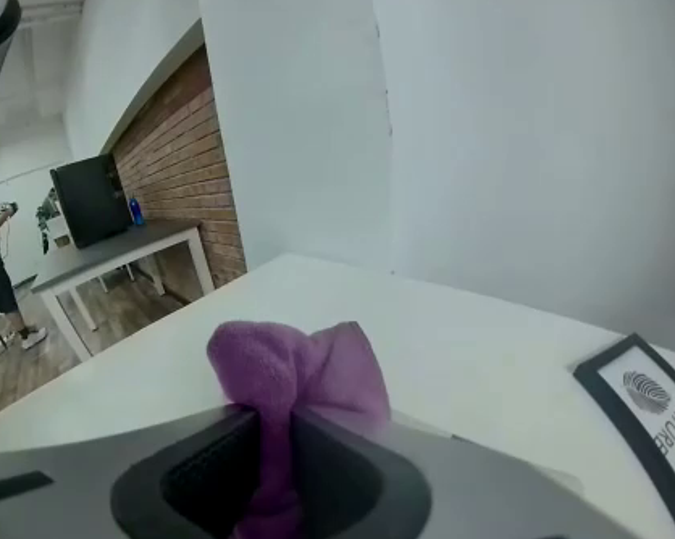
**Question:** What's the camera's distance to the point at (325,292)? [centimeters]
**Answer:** 36.2 cm

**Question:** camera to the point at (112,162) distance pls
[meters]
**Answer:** 1.006 m

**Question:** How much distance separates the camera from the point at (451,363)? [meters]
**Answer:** 0.233 m

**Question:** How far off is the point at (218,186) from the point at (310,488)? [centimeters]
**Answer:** 104.2 cm

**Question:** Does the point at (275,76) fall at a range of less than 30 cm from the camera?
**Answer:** No

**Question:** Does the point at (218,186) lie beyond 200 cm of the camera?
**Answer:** No

